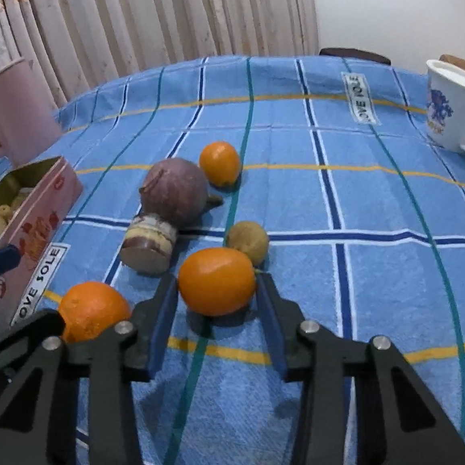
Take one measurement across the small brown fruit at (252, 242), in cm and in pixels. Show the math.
True size ≈ 2.7 cm
Endpoints: (230, 227), (267, 253)
Size in pixels = √((267 − 230)² + (253 − 227)²) = 45 px
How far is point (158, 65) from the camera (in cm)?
111.6
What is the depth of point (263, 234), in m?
0.140
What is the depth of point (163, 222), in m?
0.154
